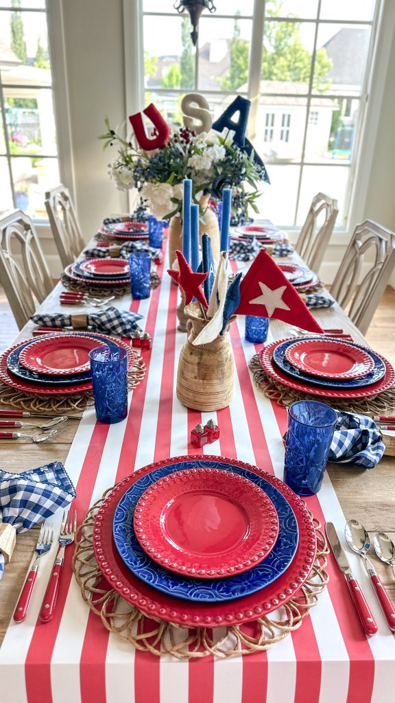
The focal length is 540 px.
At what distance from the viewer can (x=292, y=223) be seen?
4.03 m

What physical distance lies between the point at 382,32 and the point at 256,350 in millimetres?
3079

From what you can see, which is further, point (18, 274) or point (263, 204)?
point (263, 204)

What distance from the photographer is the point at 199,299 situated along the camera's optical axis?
1.02 metres

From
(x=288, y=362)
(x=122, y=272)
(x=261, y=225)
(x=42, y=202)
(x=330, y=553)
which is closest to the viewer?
(x=330, y=553)

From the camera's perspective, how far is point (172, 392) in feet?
3.87

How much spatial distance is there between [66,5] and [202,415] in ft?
10.7

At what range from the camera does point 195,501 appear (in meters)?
0.79

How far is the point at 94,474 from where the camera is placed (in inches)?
35.5

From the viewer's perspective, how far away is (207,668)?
59 cm

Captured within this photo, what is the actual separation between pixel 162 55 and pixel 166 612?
146 inches

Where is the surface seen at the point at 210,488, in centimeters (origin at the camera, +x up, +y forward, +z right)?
(-21, 81, 2)

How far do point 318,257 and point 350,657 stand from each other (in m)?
1.98

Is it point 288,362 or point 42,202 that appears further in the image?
point 42,202

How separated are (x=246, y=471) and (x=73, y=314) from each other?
2.77 feet

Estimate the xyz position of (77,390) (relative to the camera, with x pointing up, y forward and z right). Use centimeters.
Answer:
(-8, 111, -25)

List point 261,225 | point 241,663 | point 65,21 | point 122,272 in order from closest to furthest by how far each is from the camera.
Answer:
point 241,663 → point 122,272 → point 261,225 → point 65,21

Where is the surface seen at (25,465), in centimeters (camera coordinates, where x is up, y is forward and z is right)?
(-19, 92, -29)

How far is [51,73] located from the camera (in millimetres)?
3525

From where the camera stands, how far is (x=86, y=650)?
600 millimetres

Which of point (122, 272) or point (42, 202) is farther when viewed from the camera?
point (42, 202)

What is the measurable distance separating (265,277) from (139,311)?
2.34 ft

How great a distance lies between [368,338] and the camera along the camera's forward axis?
323cm
